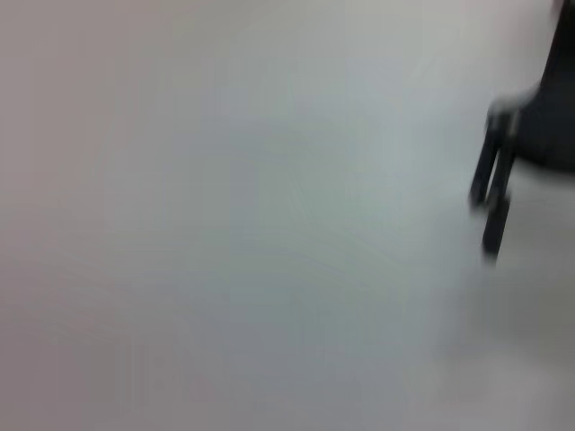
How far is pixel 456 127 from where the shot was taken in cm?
46.2

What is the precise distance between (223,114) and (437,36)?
0.693 feet

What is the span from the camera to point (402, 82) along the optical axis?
0.492 m

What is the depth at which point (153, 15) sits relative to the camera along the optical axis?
577 millimetres

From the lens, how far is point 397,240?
0.421 m

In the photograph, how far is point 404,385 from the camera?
36.8 centimetres

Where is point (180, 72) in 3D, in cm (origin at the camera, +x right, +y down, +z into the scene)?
(-9.9, -14.2, 53.6)

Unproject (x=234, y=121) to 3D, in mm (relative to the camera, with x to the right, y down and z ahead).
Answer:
(-43, -88, 499)

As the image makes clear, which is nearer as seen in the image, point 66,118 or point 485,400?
point 485,400

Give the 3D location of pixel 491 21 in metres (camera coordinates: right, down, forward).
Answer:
(0.195, -0.183, 0.512)

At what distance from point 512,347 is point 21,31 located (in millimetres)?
567

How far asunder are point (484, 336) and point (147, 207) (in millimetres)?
282

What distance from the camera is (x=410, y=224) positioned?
1.396ft

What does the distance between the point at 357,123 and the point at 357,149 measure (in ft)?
0.090

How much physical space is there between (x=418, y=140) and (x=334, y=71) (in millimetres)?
108

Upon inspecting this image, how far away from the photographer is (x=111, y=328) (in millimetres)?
416

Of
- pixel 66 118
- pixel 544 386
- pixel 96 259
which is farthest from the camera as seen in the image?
pixel 66 118

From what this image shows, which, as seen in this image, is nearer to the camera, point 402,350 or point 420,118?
point 402,350

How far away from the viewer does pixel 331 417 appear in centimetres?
36.3

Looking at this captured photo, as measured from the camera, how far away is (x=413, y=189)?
440mm

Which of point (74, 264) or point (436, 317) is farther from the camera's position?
point (74, 264)

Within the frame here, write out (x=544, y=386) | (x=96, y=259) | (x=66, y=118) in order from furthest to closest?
(x=66, y=118), (x=96, y=259), (x=544, y=386)
